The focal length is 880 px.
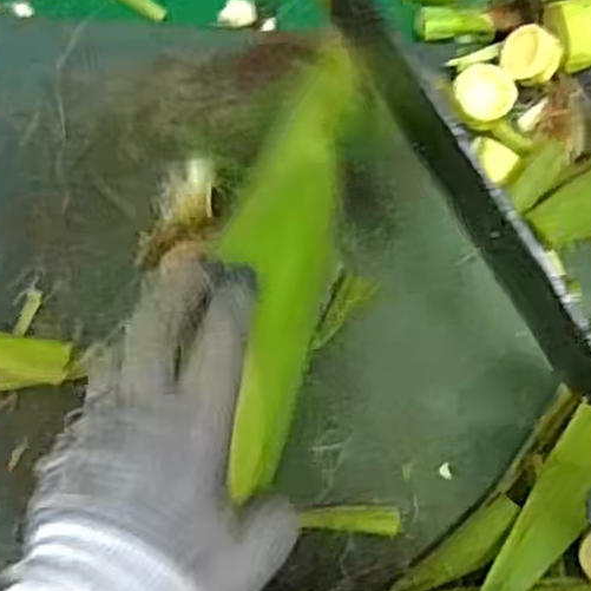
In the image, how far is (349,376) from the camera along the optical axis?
448 millimetres

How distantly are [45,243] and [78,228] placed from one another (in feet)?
0.063

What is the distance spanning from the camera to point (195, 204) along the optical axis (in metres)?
0.448

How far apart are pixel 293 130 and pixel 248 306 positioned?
0.291 feet

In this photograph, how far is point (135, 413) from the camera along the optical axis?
33.4 centimetres

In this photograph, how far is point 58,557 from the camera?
0.314 m

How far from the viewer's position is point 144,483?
12.54 inches

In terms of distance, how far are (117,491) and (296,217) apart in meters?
0.140

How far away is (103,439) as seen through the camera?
332 millimetres

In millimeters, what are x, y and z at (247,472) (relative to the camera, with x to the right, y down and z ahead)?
(-20, 73, 368)

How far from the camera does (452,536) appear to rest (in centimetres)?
42.8

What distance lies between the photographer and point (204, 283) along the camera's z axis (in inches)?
14.25

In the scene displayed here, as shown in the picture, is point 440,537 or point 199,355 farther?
point 440,537

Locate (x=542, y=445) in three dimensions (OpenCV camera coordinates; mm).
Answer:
(118, 72, 417)

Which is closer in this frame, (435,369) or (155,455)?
(155,455)

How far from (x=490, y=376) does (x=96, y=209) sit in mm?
217

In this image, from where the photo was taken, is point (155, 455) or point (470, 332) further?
point (470, 332)

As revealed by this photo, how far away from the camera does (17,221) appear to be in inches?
18.42

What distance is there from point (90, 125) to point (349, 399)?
193 mm

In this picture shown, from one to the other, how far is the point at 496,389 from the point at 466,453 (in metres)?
0.035

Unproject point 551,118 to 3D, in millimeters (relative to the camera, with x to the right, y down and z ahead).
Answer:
(126, -87, 426)
